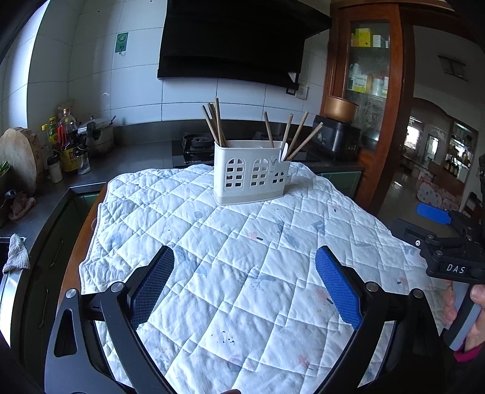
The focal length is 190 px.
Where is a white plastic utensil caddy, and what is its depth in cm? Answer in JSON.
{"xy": [250, 170], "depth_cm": 42.8}
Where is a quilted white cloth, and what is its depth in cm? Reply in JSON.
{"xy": [245, 315], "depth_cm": 21.8}
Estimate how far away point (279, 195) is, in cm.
51.4
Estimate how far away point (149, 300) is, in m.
0.072
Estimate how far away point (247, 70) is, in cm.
93.7
